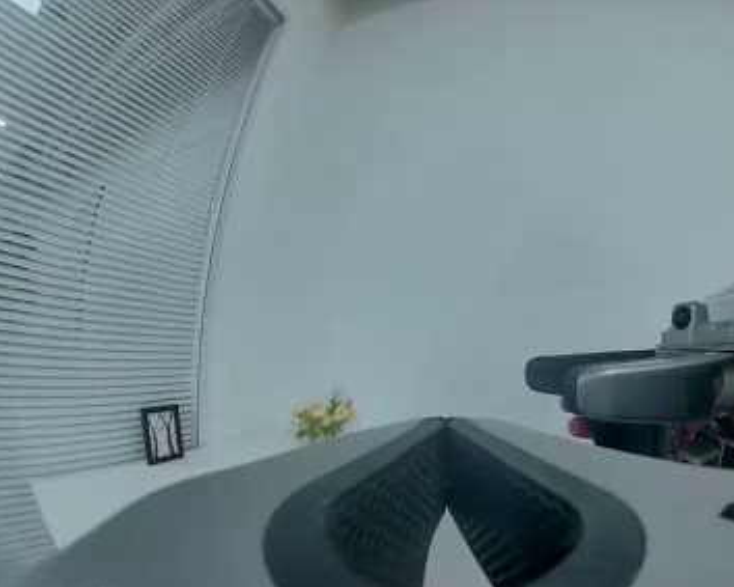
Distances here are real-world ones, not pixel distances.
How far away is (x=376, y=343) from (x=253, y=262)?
21.49 inches

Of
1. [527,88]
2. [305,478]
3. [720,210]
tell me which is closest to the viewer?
[305,478]

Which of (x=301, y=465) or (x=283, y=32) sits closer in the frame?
(x=301, y=465)

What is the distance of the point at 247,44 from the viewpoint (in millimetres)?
1029

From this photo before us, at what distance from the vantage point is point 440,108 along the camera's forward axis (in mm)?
1022

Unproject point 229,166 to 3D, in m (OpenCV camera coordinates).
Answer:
(-0.503, -0.430, 1.065)

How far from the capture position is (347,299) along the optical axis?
3.671 feet

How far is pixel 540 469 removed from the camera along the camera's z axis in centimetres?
6.3

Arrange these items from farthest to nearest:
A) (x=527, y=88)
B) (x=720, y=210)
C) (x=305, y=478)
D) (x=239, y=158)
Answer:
(x=239, y=158) → (x=527, y=88) → (x=720, y=210) → (x=305, y=478)

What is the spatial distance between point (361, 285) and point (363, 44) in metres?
1.168

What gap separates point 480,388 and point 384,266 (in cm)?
50.2

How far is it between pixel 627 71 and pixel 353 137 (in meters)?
1.085

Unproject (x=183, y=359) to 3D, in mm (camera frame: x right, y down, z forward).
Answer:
(-587, 212, 983)

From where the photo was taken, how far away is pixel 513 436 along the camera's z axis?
8.4cm

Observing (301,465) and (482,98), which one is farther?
(482,98)

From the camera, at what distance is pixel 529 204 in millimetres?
837

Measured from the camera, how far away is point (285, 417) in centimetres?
121.4

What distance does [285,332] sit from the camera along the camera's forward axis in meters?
1.239

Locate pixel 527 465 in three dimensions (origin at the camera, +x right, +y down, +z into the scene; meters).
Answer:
(0.037, 0.044, 0.066)

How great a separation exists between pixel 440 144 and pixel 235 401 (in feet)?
3.819

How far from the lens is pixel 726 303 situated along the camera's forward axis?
4.53 inches

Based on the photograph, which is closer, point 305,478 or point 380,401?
point 305,478

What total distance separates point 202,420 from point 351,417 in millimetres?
491
